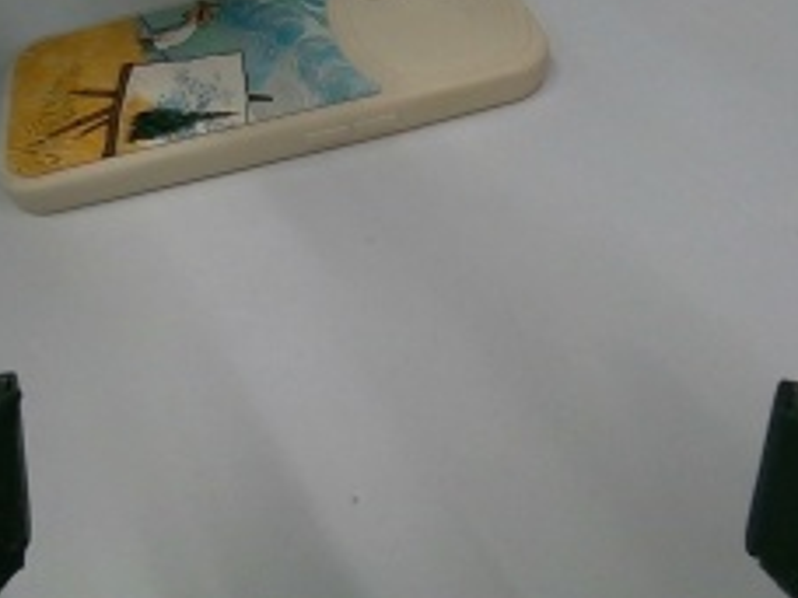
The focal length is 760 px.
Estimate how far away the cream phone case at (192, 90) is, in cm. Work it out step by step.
Physical span ≈ 16.6 cm
Edges: (6, 134), (527, 12)
Span in pixels = √((527 − 6)² + (134 − 12)²) = 535 px
Distance = focal length × physical span ÷ span in pixels = 760 × 16.6 ÷ 535 = 23.6 cm
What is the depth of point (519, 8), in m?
0.24
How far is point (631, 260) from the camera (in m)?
0.19
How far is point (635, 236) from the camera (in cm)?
19.0
